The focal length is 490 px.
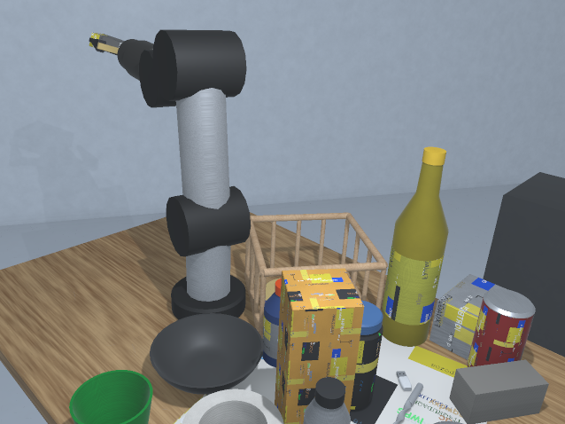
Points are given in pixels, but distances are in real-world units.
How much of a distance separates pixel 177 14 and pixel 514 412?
2514 mm

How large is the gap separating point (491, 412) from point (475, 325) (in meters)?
0.12

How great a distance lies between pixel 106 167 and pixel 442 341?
245.2 cm

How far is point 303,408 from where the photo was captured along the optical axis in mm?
540

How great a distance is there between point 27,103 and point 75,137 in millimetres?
282

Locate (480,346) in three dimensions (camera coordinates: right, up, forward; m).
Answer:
(0.273, -0.185, 0.676)

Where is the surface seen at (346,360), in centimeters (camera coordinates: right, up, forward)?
(6.8, -15.6, 52.0)

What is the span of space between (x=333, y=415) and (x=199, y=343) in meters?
0.29

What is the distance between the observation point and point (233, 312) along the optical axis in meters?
0.78

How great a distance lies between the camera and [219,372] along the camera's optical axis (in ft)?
2.23

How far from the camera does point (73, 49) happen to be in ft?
8.28

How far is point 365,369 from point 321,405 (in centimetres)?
13.2

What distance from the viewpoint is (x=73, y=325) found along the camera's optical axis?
763mm

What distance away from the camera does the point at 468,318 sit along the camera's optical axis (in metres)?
0.71

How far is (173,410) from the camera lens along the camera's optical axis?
62.2cm

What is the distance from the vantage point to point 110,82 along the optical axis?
103.88 inches

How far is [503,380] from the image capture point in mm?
622

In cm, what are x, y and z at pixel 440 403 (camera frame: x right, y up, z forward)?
(20.9, -25.2, 65.1)
